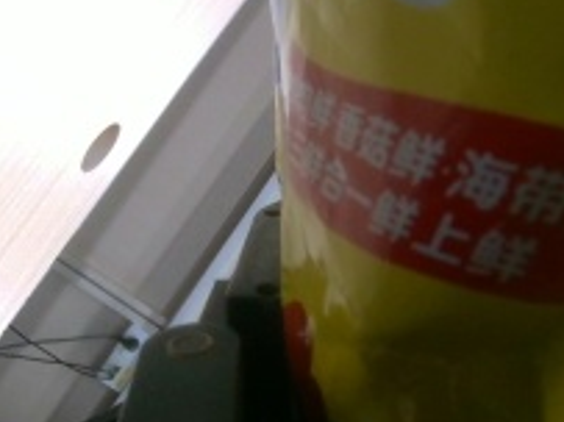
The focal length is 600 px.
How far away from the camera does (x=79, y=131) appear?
43.7 cm

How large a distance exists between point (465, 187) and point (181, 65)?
1.716ft

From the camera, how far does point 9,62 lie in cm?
31.7

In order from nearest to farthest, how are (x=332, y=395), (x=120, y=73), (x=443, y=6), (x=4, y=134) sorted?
(x=443, y=6) → (x=332, y=395) → (x=4, y=134) → (x=120, y=73)

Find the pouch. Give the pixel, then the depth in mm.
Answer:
(526, 148), 48 mm

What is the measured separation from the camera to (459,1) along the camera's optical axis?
4.6 cm

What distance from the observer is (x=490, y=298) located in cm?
5.4

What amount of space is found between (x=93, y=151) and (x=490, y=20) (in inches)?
18.18

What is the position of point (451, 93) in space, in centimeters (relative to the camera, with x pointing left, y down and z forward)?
(-1.4, -1.0, 4.8)

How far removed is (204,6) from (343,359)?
0.488m

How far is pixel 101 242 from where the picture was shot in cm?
140.0

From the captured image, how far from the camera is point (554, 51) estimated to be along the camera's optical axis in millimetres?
44

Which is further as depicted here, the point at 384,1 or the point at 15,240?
the point at 15,240

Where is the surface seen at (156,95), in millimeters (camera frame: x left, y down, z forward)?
(108, -101, 540)

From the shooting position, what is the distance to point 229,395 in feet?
0.222

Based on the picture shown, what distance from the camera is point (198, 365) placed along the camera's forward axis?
73 mm

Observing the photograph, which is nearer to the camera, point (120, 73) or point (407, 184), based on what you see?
point (407, 184)
